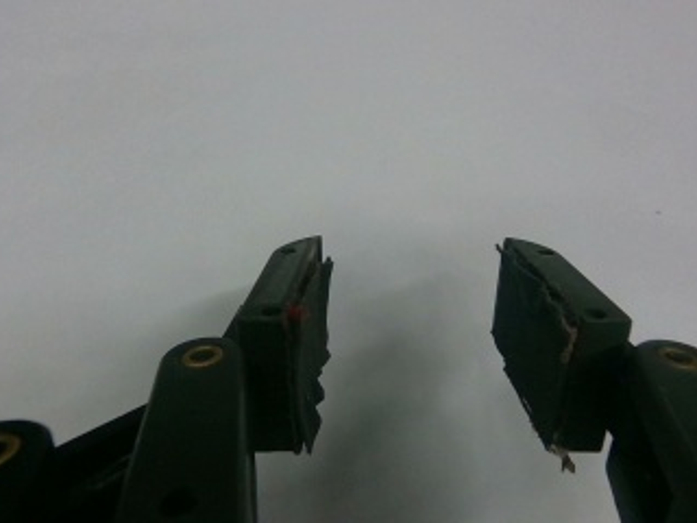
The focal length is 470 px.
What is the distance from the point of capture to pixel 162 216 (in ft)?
0.480

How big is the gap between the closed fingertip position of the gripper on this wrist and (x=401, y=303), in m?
0.024

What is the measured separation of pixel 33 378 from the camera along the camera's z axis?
12.1cm

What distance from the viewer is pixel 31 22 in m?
0.193

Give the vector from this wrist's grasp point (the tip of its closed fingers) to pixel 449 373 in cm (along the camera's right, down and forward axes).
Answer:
(1.2, 2.7, 1.2)

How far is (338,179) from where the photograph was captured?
155mm

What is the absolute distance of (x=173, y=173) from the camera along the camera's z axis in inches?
6.10

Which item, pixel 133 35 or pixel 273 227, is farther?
pixel 133 35

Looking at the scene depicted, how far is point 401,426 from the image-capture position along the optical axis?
4.58 inches

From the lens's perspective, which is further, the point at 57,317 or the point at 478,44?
the point at 478,44

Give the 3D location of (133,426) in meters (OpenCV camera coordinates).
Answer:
(-0.030, 0.023, 0.067)

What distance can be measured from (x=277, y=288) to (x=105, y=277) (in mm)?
78

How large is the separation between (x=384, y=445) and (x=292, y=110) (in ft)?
0.387

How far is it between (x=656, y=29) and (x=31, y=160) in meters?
0.256

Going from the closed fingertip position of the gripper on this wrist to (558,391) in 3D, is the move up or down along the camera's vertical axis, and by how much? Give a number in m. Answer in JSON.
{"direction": "down", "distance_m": 0.019}

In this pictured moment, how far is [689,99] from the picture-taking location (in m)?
0.182

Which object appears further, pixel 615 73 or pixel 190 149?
pixel 615 73

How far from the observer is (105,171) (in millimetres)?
155

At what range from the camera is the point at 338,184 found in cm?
15.4

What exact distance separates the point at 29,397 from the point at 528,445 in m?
0.123

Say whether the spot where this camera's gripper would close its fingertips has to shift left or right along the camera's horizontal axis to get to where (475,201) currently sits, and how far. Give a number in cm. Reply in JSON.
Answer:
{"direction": "right", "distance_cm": 2.7}

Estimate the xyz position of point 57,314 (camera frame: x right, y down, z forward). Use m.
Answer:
(-0.078, 0.014, 0.129)

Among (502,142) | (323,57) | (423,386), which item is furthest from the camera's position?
(323,57)

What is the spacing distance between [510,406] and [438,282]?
39mm

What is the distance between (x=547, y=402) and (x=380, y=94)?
132 millimetres

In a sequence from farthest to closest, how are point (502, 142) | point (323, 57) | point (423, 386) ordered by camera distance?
point (323, 57)
point (502, 142)
point (423, 386)

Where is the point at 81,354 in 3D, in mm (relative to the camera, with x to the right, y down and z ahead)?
(-69, 24, 124)
